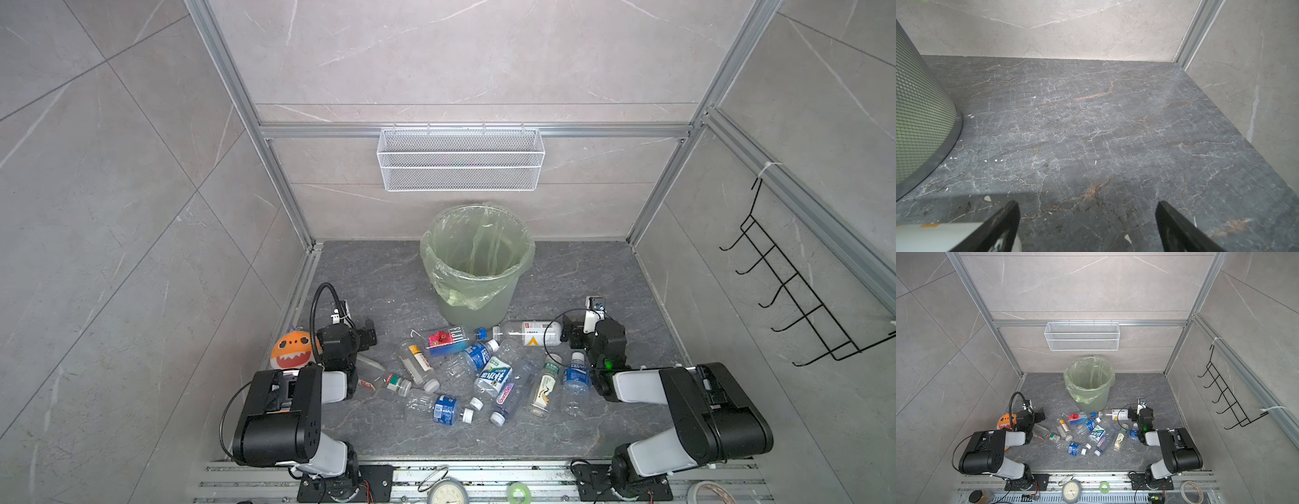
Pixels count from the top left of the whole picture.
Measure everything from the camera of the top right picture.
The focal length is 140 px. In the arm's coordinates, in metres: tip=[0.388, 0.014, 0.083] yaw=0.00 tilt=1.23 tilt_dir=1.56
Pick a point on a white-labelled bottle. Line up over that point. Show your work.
White-labelled bottle: pixel (939, 235)
Spot straight below the gripper: (1087, 230)
Error right in the picture ≈ -0.099 m
Error up in the picture ≈ -0.015 m
Picture right, in the arm's axes = (cos(yaw), sin(yaw)) = (cos(0.00), sin(0.00)) = (1.000, 0.000)
Picture up, in the arm's axes = (-sin(yaw), cos(yaw)) = (0.000, 1.000)
Move = error right · picture right + error up · picture up = -0.099 · (1.000, 0.000) + (-0.015) · (0.000, 1.000) = (-0.099, -0.015) m
Goal = tip + move = (0.388, 0.014) + (-0.099, -0.015) = (0.289, -0.001) m
Distance to move = √((-0.099)² + (-0.015)²) = 0.100 m
Lined up to begin with (within 0.02 m)? 0.100 ≥ 0.02, so no
